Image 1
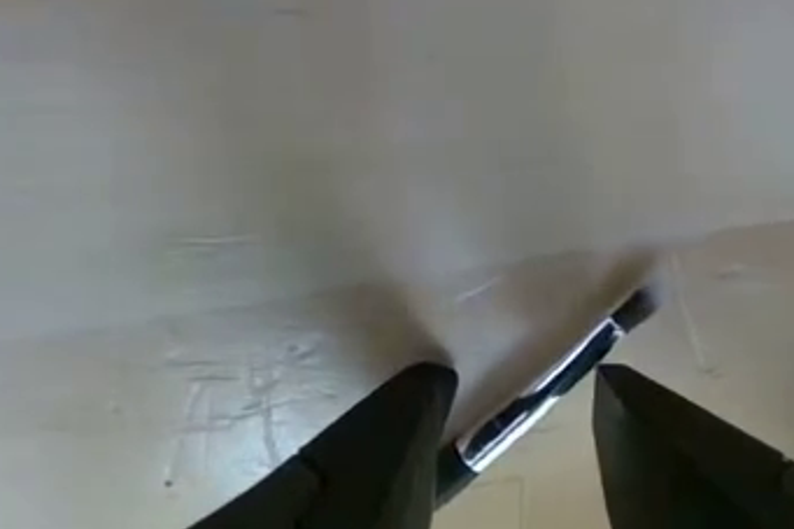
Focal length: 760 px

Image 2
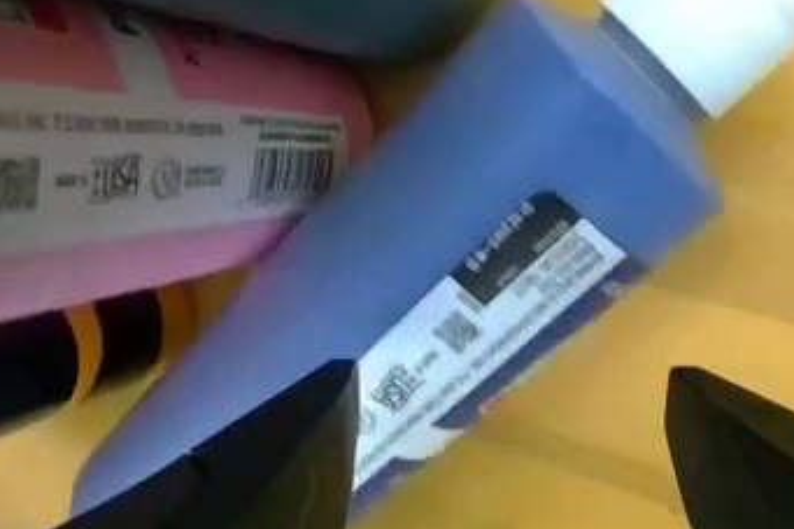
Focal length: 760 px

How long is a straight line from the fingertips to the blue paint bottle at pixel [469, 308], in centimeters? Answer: 1.4 cm
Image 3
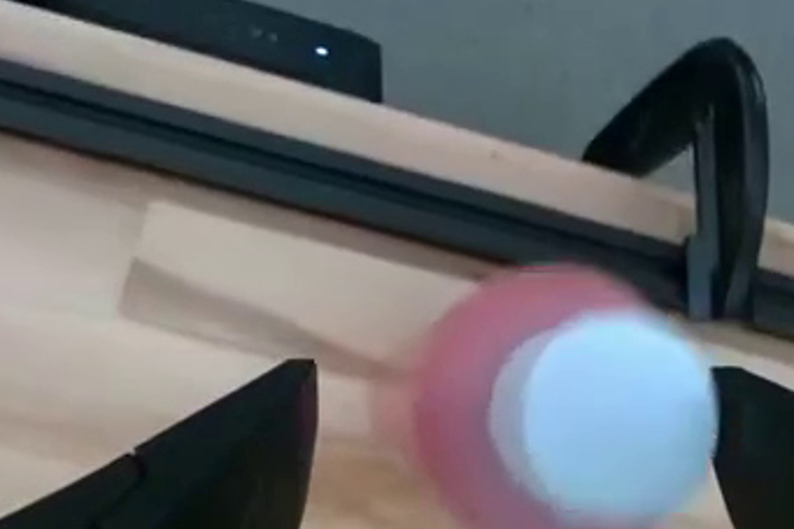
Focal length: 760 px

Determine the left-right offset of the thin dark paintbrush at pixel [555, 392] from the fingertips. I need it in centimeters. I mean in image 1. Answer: right by 0.5 cm
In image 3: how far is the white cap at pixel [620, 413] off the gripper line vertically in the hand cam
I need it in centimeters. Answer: down by 0.2 cm
